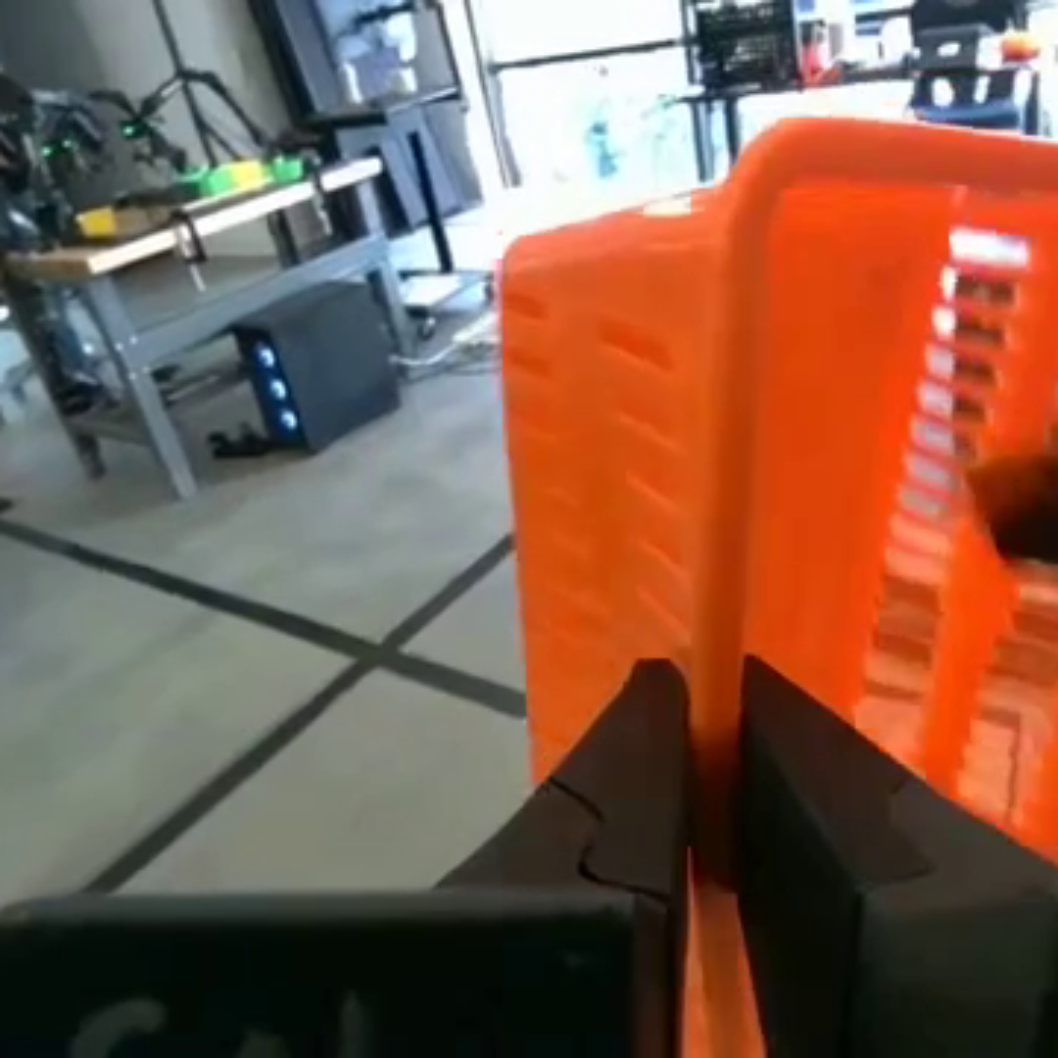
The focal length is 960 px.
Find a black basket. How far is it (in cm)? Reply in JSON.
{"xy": [750, 63], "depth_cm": 442.5}
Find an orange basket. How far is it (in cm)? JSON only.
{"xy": [938, 304], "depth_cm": 16.6}
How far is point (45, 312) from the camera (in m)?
3.48
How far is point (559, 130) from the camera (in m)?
5.16
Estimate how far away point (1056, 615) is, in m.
0.18
